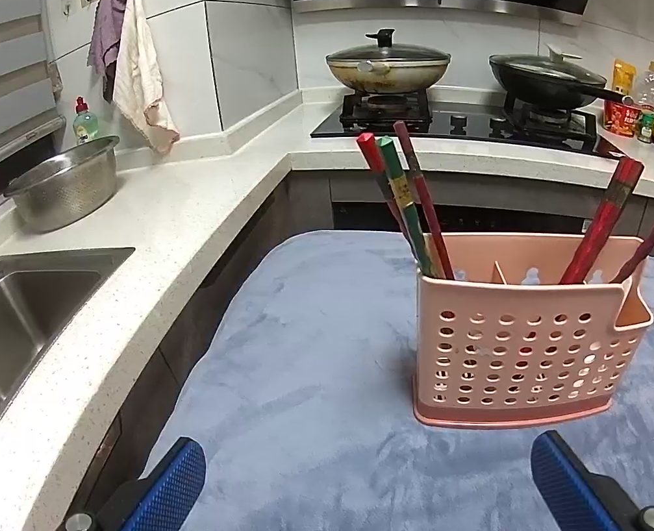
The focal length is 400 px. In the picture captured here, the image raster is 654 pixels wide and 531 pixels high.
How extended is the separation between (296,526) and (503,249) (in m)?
0.248

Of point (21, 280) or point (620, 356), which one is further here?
point (21, 280)

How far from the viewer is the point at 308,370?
370 millimetres

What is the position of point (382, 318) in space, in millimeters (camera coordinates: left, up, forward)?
(-60, -56, 423)

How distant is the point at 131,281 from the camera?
1.472 ft

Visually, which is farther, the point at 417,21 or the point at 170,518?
the point at 417,21

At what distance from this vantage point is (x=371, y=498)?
24.7cm

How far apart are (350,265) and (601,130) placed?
39.55 inches

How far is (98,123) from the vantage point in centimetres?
82.8

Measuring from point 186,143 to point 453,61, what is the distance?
2.796ft

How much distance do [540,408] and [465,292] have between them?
0.458 feet

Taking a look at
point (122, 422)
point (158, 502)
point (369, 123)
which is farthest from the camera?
point (369, 123)

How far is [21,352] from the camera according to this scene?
0.567m

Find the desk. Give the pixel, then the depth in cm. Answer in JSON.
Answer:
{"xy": [339, 521], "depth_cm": 23.4}

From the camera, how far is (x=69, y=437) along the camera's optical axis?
26.2 centimetres

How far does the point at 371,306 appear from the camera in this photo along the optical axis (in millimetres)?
443

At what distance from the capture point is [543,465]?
0.090 m

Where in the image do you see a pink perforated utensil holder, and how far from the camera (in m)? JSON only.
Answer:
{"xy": [527, 346], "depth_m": 0.238}

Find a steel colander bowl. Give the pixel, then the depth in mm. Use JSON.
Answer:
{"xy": [63, 190], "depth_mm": 614}

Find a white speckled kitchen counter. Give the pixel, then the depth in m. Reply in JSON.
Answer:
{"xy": [141, 277], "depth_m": 0.452}

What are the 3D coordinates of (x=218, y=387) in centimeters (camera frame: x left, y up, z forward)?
(10.8, -11.7, 36.8)
